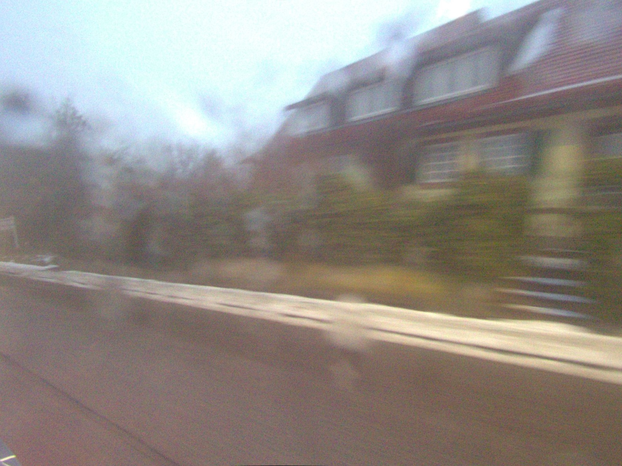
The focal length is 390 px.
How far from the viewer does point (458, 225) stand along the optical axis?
6240 mm

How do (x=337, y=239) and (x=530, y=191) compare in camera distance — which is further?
(x=337, y=239)

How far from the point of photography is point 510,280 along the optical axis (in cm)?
637

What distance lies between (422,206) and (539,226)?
1854 millimetres

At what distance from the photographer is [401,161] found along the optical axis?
10.9 meters

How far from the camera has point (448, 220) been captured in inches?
250

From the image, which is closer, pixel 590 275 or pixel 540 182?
pixel 590 275

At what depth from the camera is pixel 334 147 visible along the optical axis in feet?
35.2

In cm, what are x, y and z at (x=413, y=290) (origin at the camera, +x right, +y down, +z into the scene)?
(173, 96, 677)

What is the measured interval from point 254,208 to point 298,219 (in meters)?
1.27

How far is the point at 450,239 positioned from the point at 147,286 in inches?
305

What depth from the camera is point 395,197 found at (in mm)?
7110

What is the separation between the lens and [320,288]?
7.92 metres

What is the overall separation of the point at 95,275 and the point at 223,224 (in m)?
6.40

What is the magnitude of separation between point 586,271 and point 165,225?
9.47 metres

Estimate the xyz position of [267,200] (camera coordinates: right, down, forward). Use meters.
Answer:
(-1.00, -0.72, 8.73)

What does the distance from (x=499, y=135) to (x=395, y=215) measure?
3.93 m

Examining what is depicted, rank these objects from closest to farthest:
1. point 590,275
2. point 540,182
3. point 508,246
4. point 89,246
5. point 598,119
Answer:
point 590,275
point 508,246
point 540,182
point 598,119
point 89,246

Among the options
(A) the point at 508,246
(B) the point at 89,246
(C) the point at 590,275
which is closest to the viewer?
(C) the point at 590,275

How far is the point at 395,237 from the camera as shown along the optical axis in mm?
6921

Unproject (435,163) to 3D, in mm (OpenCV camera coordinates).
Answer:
(3283, -1795, 10533)

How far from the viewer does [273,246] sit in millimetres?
8581

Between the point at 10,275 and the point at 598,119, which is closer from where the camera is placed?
the point at 598,119
